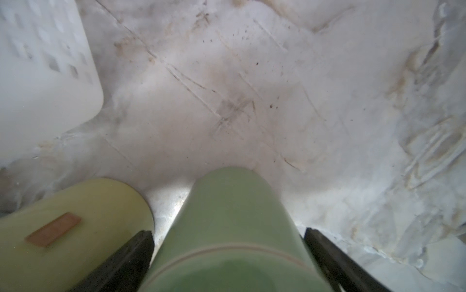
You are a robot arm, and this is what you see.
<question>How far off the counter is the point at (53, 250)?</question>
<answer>0.064 m</answer>
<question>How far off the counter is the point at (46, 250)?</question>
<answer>0.065 m</answer>
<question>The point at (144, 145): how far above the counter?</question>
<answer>0.000 m</answer>
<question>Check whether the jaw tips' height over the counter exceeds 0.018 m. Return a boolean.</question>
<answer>true</answer>
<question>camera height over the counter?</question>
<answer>0.124 m</answer>
